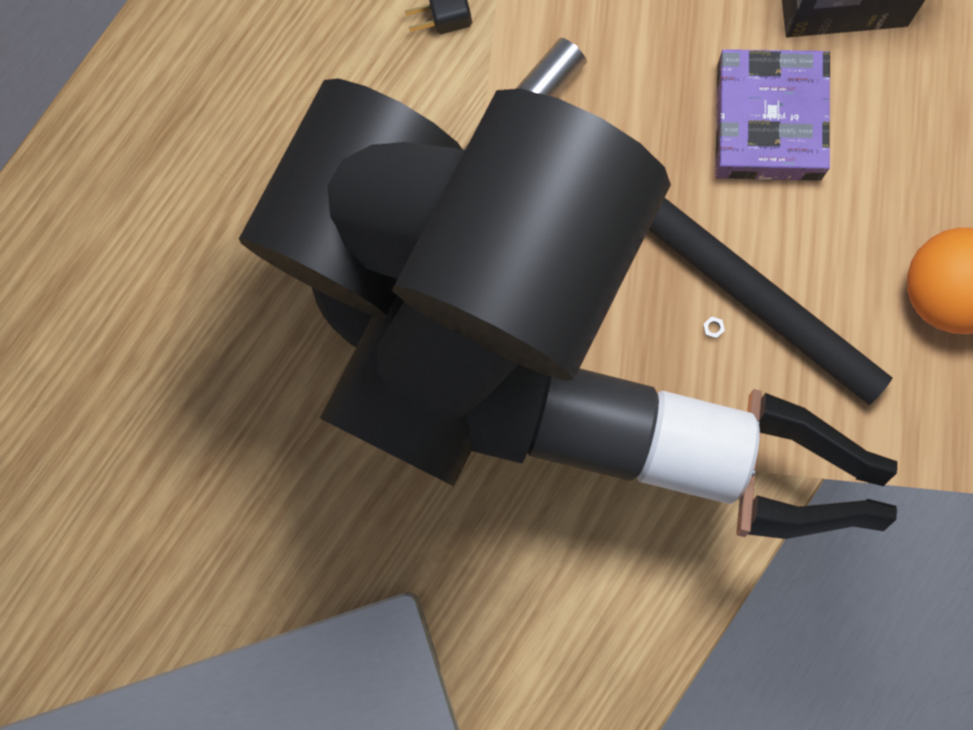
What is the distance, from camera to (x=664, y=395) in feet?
2.398

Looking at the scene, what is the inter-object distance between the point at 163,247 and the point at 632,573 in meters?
0.408

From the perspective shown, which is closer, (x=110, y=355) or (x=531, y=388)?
(x=531, y=388)

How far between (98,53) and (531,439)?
0.465 meters

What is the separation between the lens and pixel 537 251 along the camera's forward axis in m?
0.506

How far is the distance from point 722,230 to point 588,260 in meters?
0.371

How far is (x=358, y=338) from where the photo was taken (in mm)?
831

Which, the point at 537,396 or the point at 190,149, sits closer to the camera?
the point at 537,396

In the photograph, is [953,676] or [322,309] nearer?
[322,309]

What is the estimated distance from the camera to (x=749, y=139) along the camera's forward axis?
839 millimetres

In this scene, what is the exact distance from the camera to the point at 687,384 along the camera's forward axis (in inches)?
33.35

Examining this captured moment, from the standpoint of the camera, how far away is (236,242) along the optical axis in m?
0.883

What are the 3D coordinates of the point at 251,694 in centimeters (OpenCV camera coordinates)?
(-15.8, 22.3, 82.4)

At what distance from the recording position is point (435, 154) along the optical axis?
585 mm

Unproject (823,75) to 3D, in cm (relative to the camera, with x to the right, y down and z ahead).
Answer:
(23.3, -20.0, 84.2)

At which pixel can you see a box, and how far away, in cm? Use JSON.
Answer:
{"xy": [773, 114], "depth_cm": 84.1}

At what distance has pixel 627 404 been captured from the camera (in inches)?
28.21

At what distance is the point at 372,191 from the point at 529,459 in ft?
0.998
